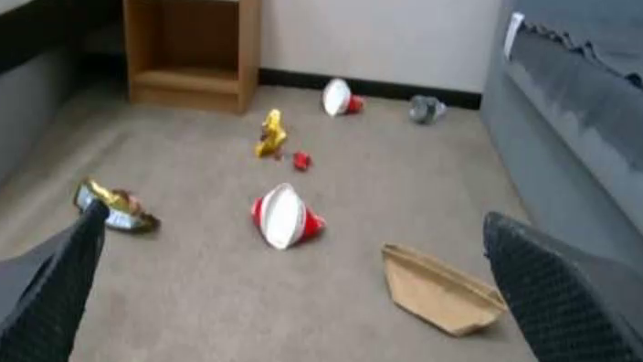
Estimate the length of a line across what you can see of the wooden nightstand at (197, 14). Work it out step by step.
Real size: about 43.3 cm
Edges: (124, 12), (260, 16)
Size in pixels = sqrt((260 - 124)^2 + (16 - 12)^2) = 136 px
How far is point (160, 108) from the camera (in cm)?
143.8
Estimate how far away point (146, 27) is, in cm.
148.3
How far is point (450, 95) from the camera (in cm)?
156.8
